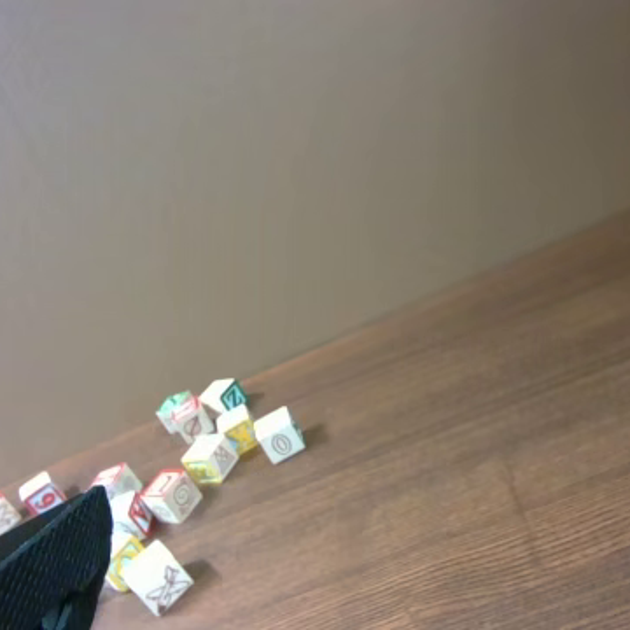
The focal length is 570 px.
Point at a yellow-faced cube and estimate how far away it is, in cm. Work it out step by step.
Position in the image: (237, 420)
Edge pixels: (228, 410), (247, 449)
Size in pixels = sqrt((247 - 228)^2 + (449 - 410)^2) = 43 px
Physical size ≈ 3.9 cm
Depth = focal length * physical size / size in pixels = 570 * 3.9 / 43 = 51.7 cm
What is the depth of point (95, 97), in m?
0.53
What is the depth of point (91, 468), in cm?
61.1
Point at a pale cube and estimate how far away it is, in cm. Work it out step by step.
Position in the image: (209, 461)
Edge pixels: (194, 442), (226, 474)
Size in pixels = sqrt((226 - 194)^2 + (474 - 442)^2) = 45 px
Physical size ≈ 3.9 cm
Depth = focal length * physical size / size in pixels = 570 * 3.9 / 45 = 49.4 cm
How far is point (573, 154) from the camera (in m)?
0.59
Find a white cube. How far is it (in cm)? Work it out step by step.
Position in the image: (154, 576)
Edge pixels: (137, 555), (175, 599)
Size in pixels = sqrt((175 - 137)^2 + (599 - 555)^2) = 58 px
Physical size ≈ 3.8 cm
Depth = focal length * physical size / size in pixels = 570 * 3.8 / 58 = 37.3 cm
